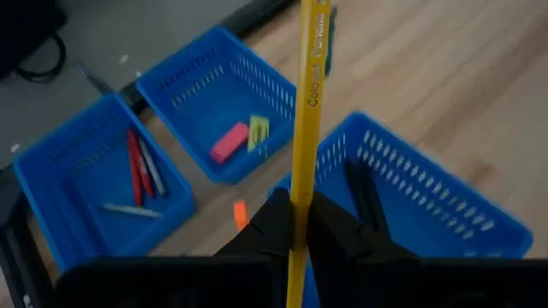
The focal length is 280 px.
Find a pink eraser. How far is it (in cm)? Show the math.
Location: (235, 138)
Endpoints: (213, 159), (247, 126)
Span in the image = √((247 − 213)² + (159 − 126)²) = 47 px
Physical span ≈ 5.0 cm
Depth = focal length × physical span / span in the image = 280 × 5.0 / 47 = 29.8 cm
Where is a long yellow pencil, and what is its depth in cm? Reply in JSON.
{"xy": [312, 99], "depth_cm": 8.2}
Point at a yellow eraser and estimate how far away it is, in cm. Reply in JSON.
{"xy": [259, 123], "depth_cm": 29.8}
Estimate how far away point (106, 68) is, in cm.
158.2
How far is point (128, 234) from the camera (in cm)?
27.2
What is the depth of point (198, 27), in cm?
164.7
